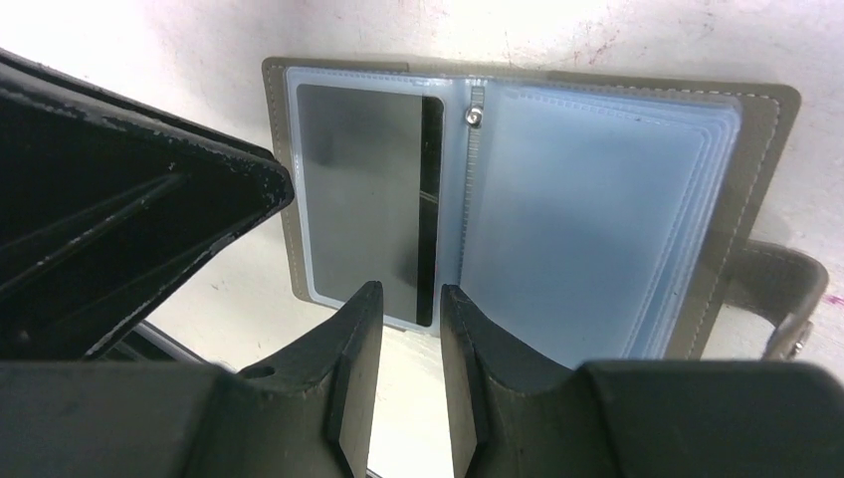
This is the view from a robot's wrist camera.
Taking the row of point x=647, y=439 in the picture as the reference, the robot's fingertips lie above it.
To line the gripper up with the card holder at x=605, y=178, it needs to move 52 mm right.
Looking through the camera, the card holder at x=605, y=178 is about 113 mm away.
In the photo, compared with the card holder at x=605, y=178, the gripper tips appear lower.
